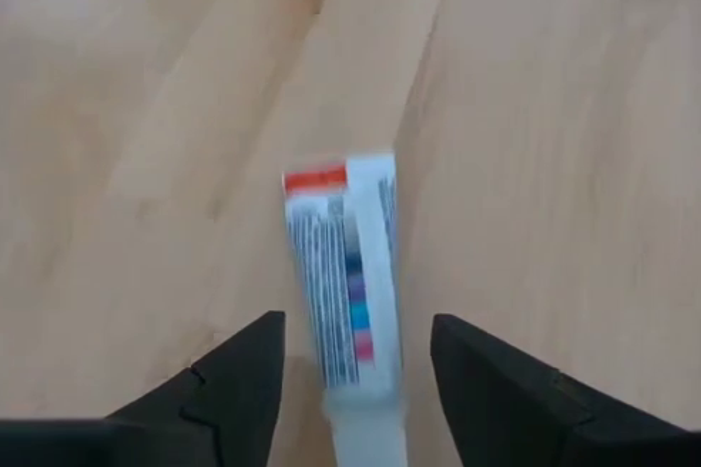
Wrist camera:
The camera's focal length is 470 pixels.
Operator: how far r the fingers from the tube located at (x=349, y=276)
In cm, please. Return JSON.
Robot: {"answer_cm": 1.8}
